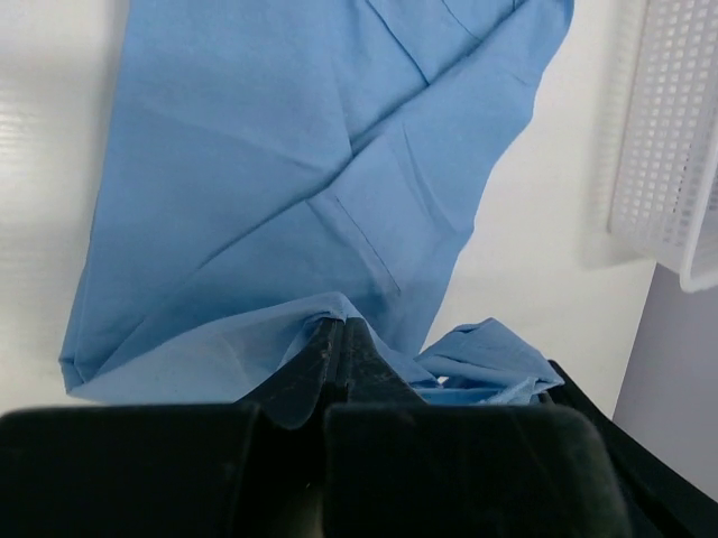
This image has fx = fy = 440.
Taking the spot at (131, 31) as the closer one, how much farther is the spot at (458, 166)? Around 14.1 centimetres, I think.
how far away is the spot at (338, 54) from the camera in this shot Approximately 28.1 centimetres.
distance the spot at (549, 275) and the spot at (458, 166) 20.1 centimetres or so.
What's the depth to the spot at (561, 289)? 51.0 centimetres, roughly.
